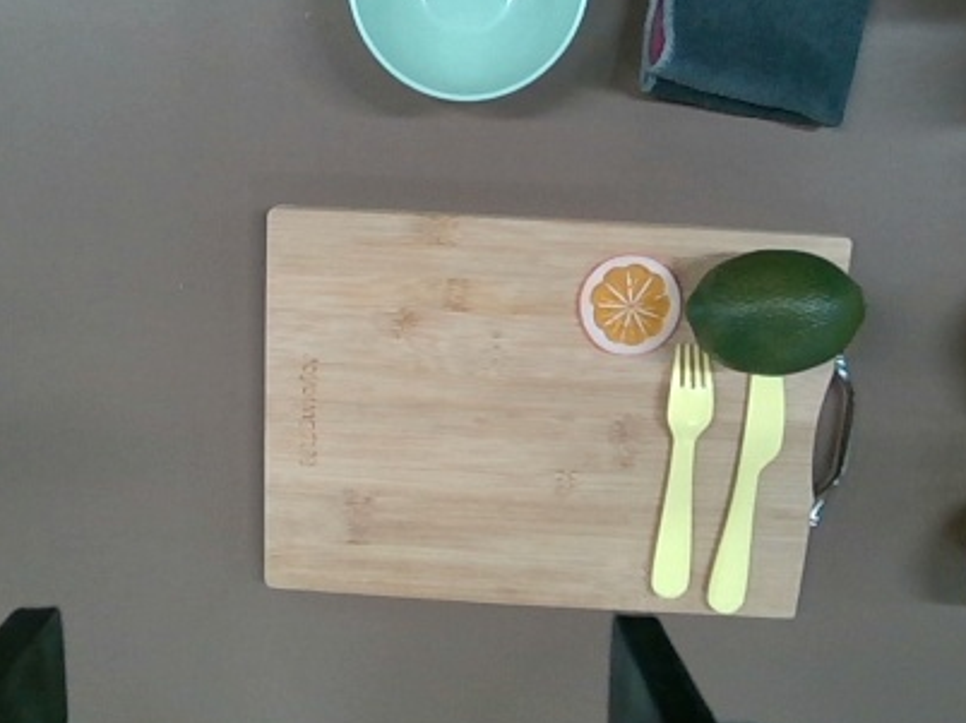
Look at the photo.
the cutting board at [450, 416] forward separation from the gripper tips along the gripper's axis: 38.1cm.
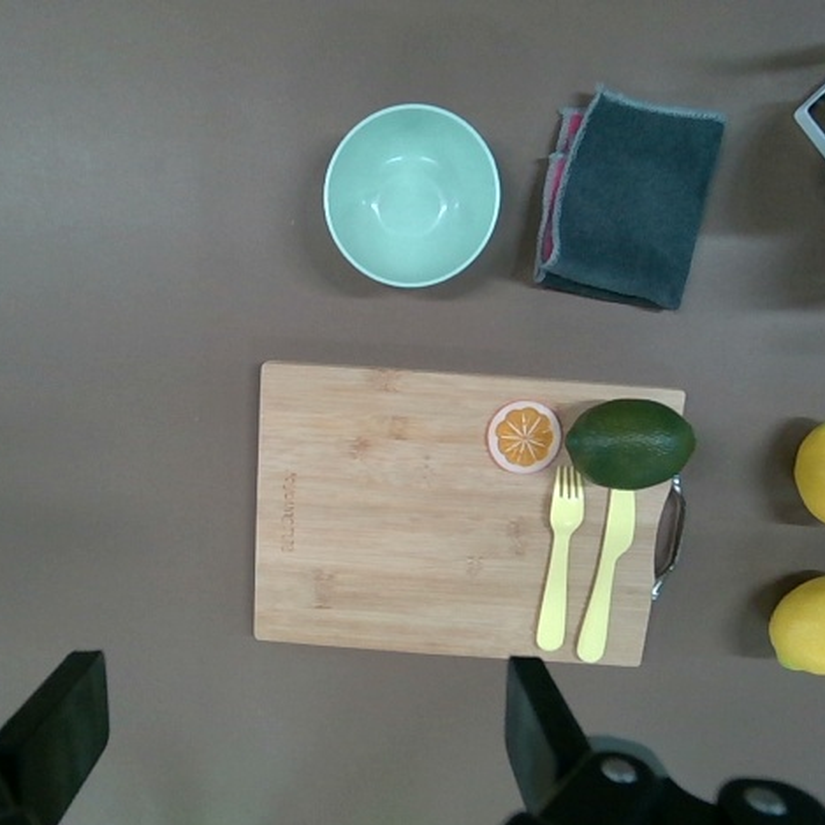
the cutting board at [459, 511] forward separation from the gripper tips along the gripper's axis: 37.9cm.
